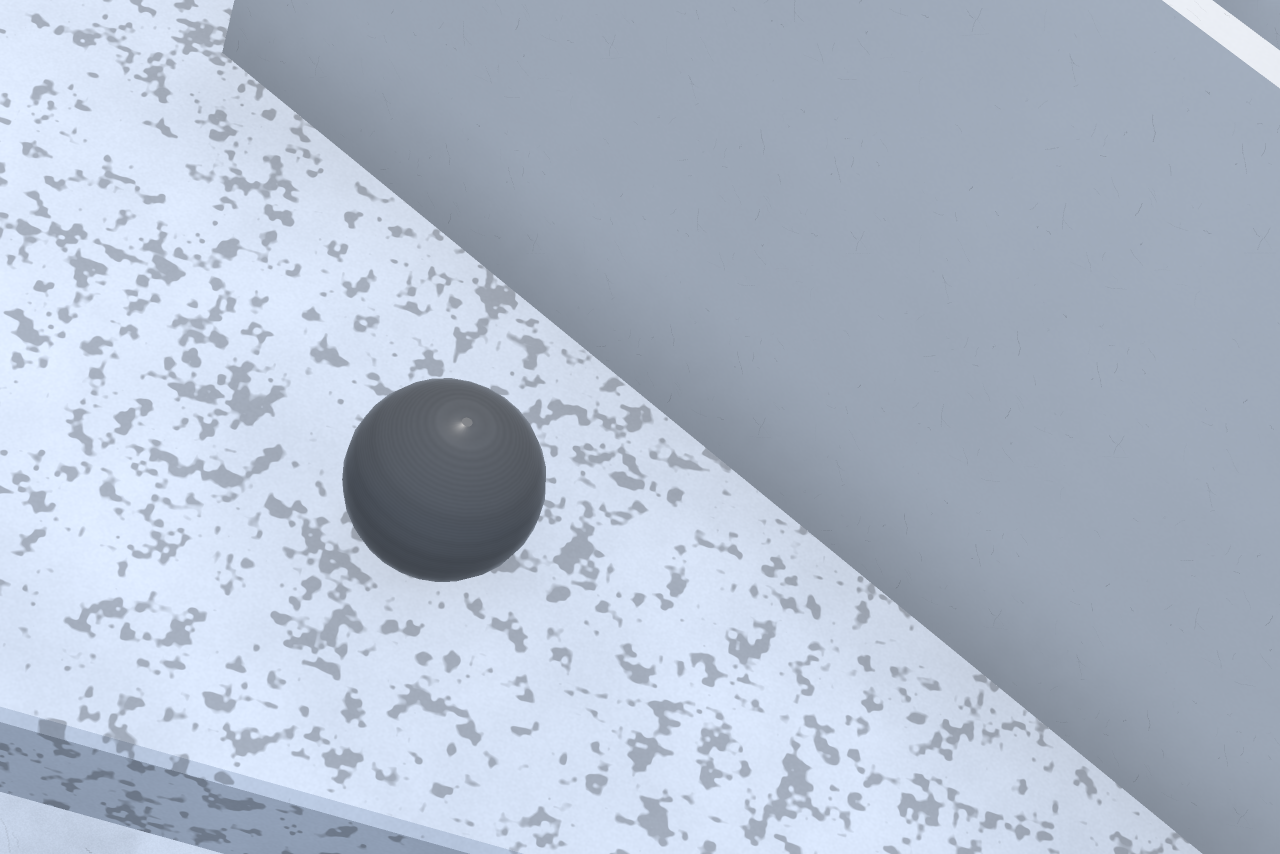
Question: Check: the spot at 1012,563 nearer than 1.1 m to camera? Format: JSON
Answer: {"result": true}

Question: Give me the range from the camera to the ball seen at 444,480. Measure in m. Format: JSON
Answer: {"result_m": 0.553}

Question: From the camera, how far is the spot at 735,3, in m? Format: JSON
Answer: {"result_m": 0.542}

Question: camera to the spot at 606,141 distance pls
Measure in m. Format: JSON
Answer: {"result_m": 0.586}

Question: Depth to the spot at 362,737, please. Measure in m. Format: JSON
Answer: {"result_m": 0.558}

Question: How far away from the viewer does the spot at 806,392 sit, in m? Format: JSON
Answer: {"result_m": 0.591}

Question: Of the spot at 95,138 and the spot at 915,157, which has the smaller depth? Format: JSON
Answer: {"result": "spot at 915,157"}

